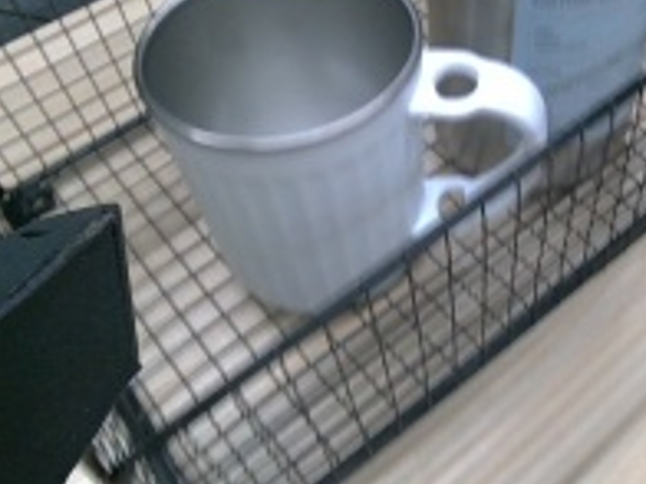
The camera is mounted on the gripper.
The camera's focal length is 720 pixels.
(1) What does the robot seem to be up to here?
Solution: It seems to be placing a white mug into a wire basket or taking it out, though which one isn't clear.
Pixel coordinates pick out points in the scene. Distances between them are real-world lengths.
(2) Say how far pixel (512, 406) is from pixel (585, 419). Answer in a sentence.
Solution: Taking depth into account, pixel (512, 406) and pixel (585, 419) are 2.5 centimeters apart.
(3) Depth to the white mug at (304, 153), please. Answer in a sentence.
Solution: From the viewpoint of this photo, the white mug at (304, 153) is 18.9 centimeters away.
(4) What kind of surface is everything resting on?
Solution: A light wood-grain surface
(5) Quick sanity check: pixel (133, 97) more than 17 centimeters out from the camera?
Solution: yes
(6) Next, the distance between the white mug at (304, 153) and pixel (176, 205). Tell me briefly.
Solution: Straight-line distance, the white mug at (304, 153) to pixel (176, 205): 15.2 centimeters.
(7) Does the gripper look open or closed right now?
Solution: Can't tell from this view
